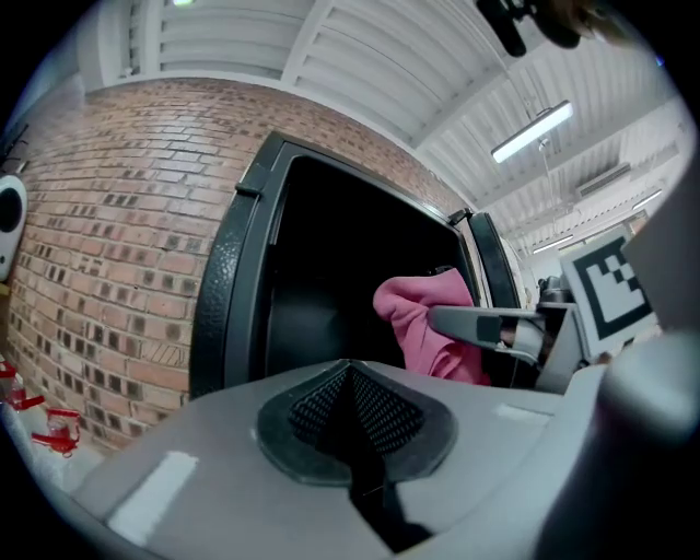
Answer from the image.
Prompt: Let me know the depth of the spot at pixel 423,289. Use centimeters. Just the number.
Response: 17.3

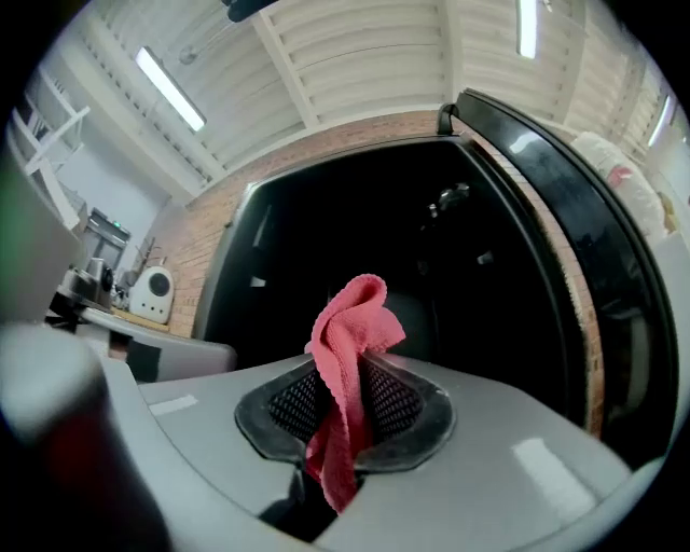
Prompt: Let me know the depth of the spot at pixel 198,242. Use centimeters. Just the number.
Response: 105.1

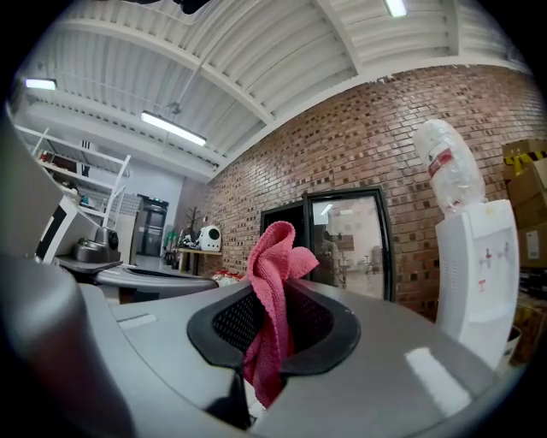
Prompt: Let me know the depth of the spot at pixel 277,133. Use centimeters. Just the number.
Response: 165.3

